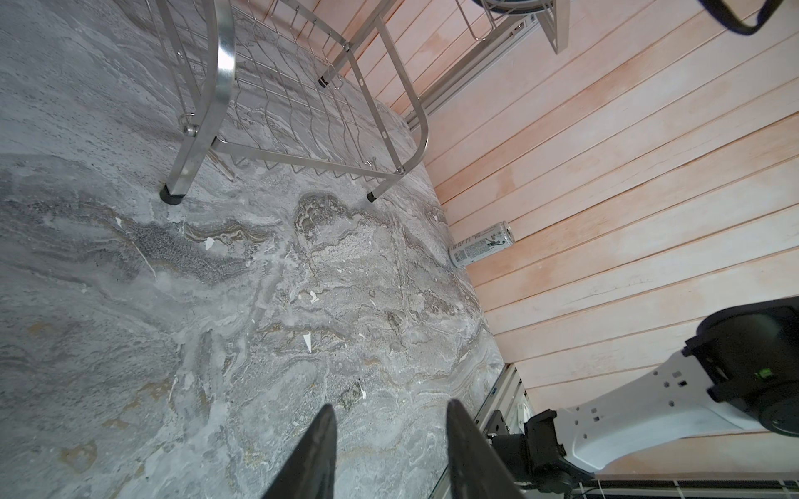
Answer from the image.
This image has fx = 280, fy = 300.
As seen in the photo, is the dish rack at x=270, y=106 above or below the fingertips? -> above
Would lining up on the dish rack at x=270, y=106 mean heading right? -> no
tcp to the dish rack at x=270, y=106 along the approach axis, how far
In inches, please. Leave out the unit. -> 15.3
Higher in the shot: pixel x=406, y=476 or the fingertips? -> the fingertips
